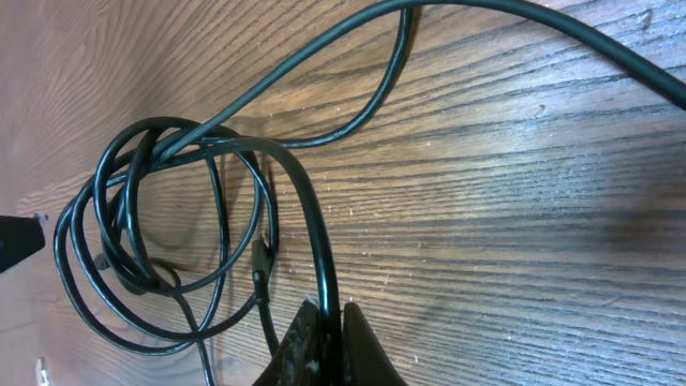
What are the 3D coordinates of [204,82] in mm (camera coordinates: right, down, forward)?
(-87, -70, 221)

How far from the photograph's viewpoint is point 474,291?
0.13m

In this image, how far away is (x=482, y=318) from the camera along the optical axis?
129 millimetres

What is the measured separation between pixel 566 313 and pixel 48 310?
0.74 m

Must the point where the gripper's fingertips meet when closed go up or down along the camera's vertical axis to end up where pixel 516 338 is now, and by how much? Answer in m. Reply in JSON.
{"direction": "down", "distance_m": 0.018}

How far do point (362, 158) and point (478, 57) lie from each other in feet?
0.20

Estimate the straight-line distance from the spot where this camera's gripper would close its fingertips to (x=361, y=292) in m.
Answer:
0.07

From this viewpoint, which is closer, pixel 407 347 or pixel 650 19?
pixel 650 19

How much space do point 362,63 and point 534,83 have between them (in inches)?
2.66

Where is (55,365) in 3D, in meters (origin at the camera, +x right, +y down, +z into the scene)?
(-0.496, 0.303, 0.600)

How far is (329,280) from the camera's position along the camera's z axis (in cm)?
8.6

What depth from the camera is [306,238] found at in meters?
0.18

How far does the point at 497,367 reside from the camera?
12.8 centimetres

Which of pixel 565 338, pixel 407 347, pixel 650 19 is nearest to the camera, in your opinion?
pixel 650 19

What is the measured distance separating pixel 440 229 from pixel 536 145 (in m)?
0.04

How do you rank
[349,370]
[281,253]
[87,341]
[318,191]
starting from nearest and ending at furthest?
[349,370] → [318,191] → [281,253] → [87,341]

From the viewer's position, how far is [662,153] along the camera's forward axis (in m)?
0.09

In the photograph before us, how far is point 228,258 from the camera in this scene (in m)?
0.21

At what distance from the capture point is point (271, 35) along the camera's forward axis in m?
0.18

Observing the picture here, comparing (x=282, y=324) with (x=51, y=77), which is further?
(x=51, y=77)

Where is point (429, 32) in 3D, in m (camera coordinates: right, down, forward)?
(0.033, -0.059, 0.129)

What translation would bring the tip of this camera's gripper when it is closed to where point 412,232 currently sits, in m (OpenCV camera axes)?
(0.030, -0.018, 0.049)

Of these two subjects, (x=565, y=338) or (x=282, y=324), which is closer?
(x=565, y=338)

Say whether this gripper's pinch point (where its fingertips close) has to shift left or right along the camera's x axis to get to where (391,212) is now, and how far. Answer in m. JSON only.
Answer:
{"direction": "right", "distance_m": 0.022}

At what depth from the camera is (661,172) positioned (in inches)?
3.70

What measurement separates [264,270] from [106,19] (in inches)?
10.87

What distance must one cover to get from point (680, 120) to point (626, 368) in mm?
73
